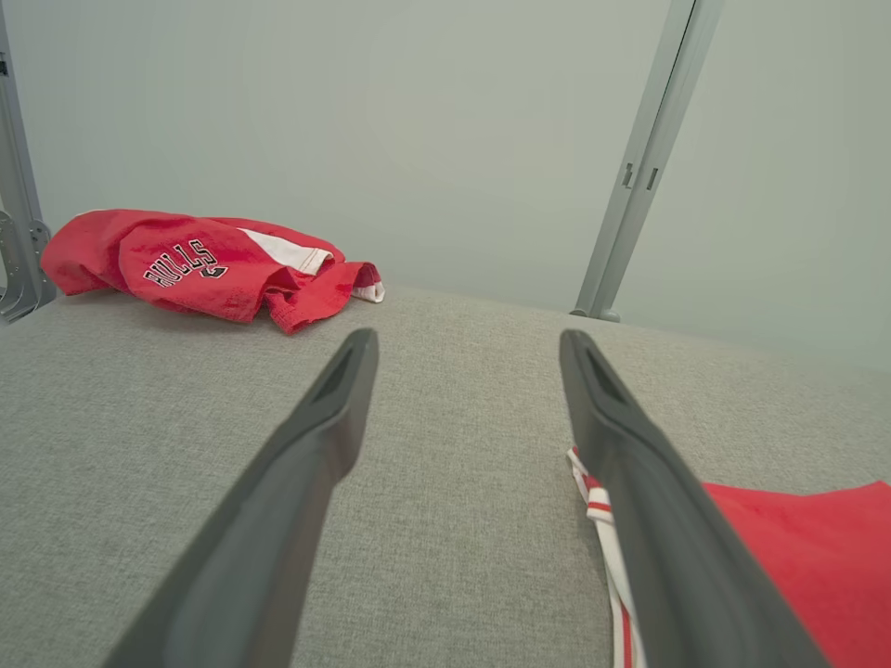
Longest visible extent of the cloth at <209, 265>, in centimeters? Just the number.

28.0

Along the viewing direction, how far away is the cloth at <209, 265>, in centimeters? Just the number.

36.9

